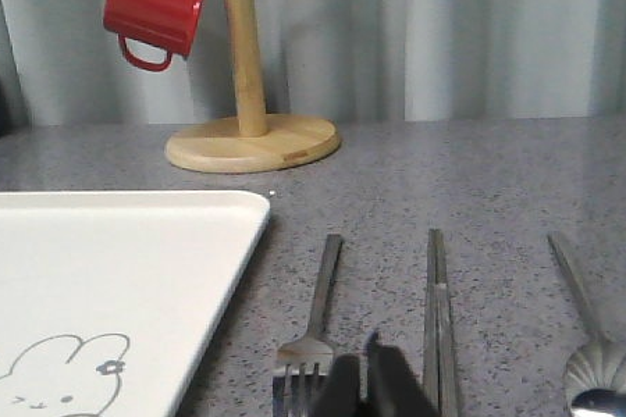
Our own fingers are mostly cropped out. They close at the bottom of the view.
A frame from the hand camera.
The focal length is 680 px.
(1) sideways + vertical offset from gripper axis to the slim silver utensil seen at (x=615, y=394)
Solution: right 9.2 cm, then down 8.1 cm
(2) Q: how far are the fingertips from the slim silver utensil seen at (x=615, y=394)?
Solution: 17.1 cm
